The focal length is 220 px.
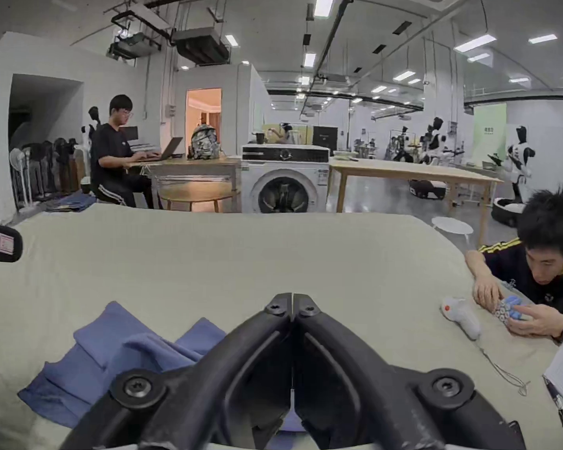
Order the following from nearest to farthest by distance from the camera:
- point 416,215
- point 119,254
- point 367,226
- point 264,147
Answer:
point 119,254
point 367,226
point 264,147
point 416,215

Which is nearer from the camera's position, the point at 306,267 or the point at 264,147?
the point at 306,267

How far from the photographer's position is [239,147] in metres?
6.12

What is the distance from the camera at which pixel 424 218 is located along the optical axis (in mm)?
2814

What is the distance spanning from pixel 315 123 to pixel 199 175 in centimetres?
722.2

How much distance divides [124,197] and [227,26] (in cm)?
779.0

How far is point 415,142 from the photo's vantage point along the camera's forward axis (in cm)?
565.8

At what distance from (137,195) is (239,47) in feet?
26.54

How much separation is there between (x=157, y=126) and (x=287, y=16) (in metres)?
5.40

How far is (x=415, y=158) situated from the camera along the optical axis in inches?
222.41

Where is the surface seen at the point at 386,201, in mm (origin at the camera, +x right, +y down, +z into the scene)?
(1861, -381, 3677)

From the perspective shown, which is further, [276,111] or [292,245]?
[276,111]

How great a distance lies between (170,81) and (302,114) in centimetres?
479.9

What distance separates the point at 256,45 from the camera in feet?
21.84

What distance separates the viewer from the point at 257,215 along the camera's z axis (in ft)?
3.27

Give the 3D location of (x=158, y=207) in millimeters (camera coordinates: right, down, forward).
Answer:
(-1146, -134, 1888)

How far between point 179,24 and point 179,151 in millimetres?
3801

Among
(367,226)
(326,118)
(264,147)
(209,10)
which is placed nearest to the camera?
(367,226)

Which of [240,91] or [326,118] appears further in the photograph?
[326,118]

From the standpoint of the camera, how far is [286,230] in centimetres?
83.9

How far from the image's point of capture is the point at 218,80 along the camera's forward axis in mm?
5344

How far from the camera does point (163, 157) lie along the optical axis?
5.331ft

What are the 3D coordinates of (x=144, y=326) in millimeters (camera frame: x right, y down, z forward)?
(-271, 209, 369)
